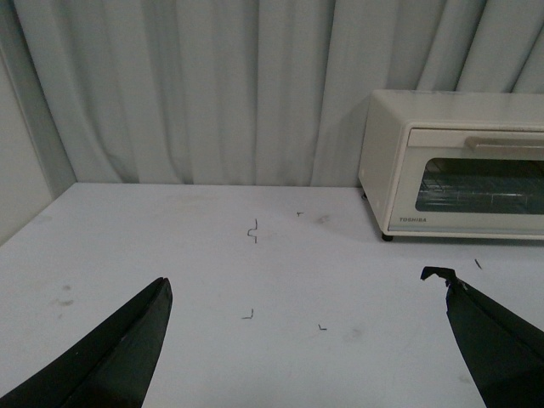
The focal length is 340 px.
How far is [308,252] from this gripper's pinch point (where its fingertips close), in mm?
434

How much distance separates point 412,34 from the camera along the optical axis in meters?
0.548

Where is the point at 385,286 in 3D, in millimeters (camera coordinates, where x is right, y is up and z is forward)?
(159, -108, 472)

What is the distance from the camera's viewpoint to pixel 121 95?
59.3cm

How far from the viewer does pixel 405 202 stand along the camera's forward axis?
1.612 ft

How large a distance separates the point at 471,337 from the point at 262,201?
1.897ft

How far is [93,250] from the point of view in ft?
1.718

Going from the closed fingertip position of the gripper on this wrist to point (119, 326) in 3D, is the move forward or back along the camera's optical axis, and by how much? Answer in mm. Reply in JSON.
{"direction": "back", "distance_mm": 25}

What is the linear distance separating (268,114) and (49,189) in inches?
16.99

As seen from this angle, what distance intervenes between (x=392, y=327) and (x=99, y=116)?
59.7 cm

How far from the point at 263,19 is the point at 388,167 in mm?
299

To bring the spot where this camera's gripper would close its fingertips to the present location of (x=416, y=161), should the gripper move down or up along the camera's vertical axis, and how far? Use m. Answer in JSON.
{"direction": "up", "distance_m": 0.085}

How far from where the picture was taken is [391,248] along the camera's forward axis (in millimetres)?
544

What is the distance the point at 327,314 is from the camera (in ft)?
1.397

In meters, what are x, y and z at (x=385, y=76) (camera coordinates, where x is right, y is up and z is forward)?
(0.195, 0.226, 0.578)

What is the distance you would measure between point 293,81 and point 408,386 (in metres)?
0.477

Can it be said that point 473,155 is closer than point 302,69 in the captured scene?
Yes

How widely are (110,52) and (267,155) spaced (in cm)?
32.0

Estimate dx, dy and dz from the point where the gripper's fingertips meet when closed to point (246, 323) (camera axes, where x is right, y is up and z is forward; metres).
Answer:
(-0.040, -0.117, 0.309)

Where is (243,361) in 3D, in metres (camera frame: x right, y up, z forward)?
(-0.030, -0.165, 0.366)

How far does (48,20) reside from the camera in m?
0.522

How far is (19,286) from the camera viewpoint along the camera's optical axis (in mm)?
454

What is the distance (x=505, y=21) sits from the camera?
52.2 centimetres

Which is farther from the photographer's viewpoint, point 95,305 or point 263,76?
point 263,76
